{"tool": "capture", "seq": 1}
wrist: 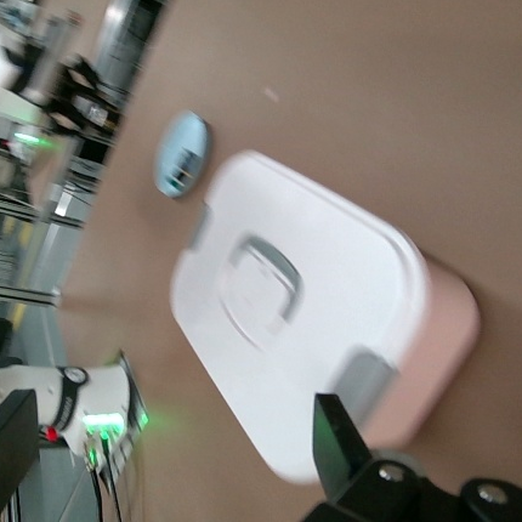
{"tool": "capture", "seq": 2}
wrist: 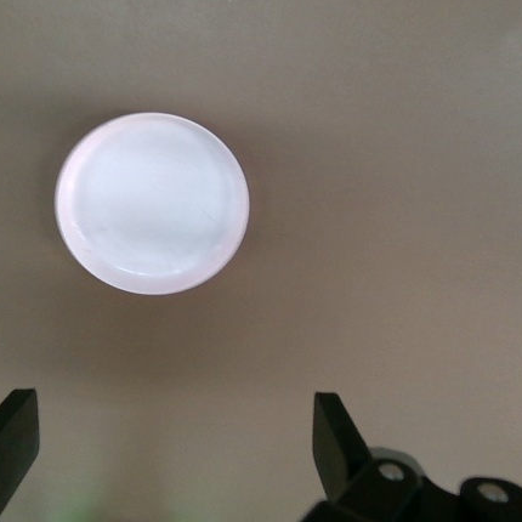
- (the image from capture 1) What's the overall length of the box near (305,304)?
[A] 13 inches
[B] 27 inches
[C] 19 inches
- [A] 13 inches
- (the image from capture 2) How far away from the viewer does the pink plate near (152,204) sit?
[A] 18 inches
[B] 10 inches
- [A] 18 inches
